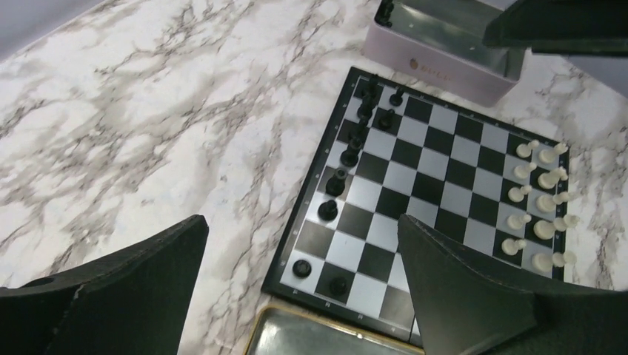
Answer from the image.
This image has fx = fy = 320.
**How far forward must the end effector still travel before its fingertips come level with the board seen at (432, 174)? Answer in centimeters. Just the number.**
15.0

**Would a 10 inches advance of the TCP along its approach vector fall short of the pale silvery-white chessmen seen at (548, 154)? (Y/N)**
N

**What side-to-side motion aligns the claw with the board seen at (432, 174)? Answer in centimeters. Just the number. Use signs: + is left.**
-13.6

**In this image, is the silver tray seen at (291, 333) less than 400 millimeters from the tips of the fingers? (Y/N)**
Y

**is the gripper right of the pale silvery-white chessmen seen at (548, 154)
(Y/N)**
N

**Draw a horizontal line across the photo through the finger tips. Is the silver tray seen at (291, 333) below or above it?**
below

